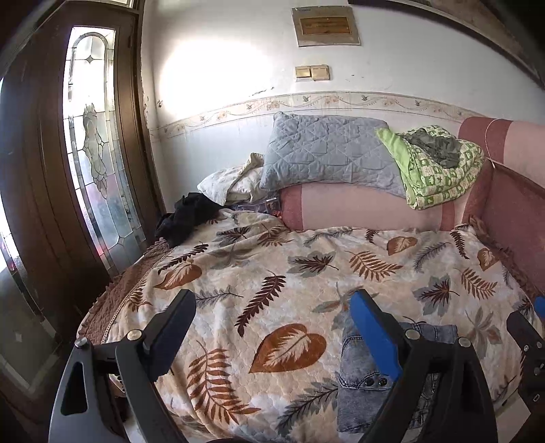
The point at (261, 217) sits 0.879 meters from the camera.
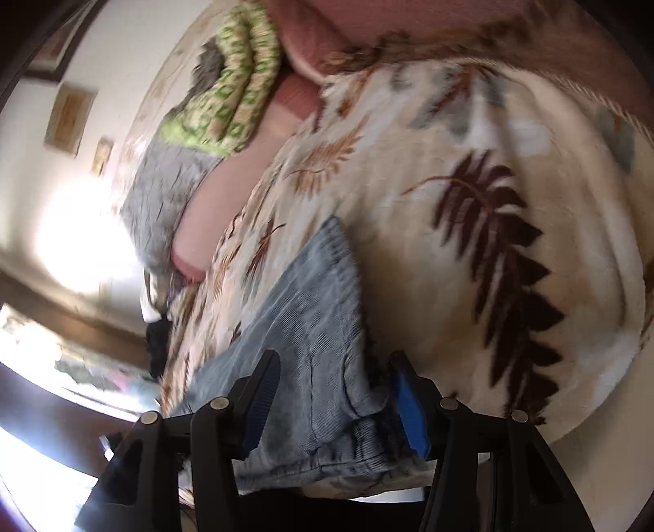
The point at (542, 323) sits 0.084 meters from the camera.
